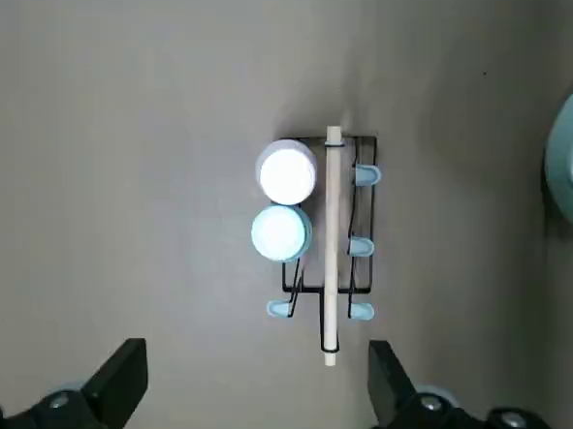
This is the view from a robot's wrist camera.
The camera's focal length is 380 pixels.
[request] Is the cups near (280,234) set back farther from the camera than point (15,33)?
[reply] No
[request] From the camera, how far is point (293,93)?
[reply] 20.4 inches
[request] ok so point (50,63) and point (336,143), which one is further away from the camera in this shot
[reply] Point (50,63)
